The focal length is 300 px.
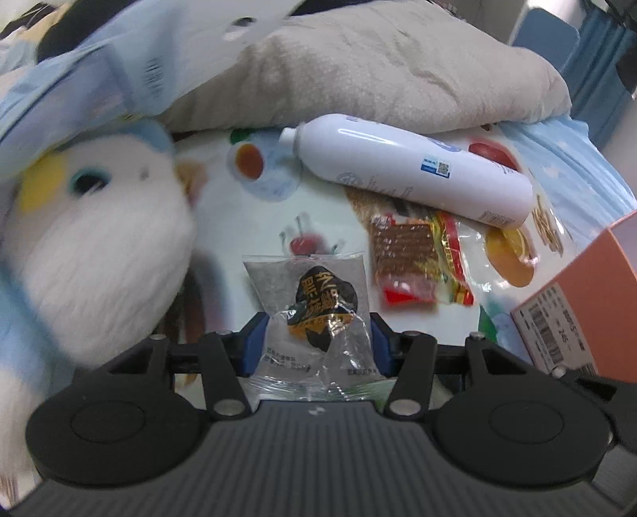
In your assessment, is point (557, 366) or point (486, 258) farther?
point (486, 258)

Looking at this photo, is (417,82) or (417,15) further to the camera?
(417,15)

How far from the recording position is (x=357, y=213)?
24.5cm

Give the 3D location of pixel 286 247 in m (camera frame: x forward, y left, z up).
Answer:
(0.216, 0.023, 0.002)

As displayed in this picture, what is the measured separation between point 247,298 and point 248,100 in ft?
0.58

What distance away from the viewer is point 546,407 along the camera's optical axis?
47mm

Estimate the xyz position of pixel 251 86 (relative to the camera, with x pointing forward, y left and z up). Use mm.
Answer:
(233, 59, 146)

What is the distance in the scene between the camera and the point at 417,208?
10.13 inches

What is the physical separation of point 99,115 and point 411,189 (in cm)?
23.0

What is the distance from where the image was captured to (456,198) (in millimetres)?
242

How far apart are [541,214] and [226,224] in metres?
0.36

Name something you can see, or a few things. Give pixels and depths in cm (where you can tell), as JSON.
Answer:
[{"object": "plush bird", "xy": [95, 242], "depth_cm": 9.8}, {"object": "white bottle", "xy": [414, 171], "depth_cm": 23.2}, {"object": "grey pillow", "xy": [398, 67], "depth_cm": 30.5}, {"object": "orange box", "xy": [589, 294]}]

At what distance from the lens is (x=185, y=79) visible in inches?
5.31

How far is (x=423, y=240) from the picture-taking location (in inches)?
8.87

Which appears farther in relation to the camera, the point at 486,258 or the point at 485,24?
the point at 485,24

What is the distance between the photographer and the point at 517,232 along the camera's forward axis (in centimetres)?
27.1

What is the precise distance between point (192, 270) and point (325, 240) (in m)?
0.10

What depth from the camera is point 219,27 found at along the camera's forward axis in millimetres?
105
